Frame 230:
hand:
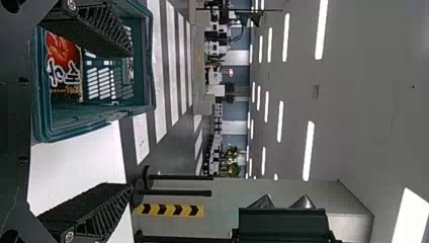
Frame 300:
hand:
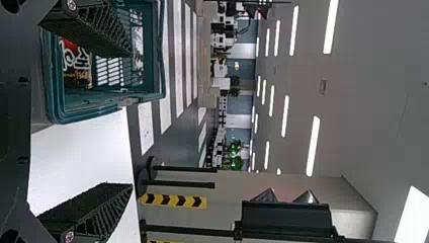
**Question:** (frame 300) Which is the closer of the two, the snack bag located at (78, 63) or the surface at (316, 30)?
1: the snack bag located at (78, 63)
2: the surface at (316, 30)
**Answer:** 1: the snack bag located at (78, 63)

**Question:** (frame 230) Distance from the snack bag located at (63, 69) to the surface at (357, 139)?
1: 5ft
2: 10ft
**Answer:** 2: 10ft

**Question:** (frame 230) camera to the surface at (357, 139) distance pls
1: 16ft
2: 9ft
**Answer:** 2: 9ft

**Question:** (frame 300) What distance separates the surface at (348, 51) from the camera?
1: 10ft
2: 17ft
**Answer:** 1: 10ft

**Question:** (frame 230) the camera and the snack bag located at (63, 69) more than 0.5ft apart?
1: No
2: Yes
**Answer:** 2: Yes

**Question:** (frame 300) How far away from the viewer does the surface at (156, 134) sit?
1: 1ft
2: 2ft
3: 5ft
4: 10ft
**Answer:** 4: 10ft

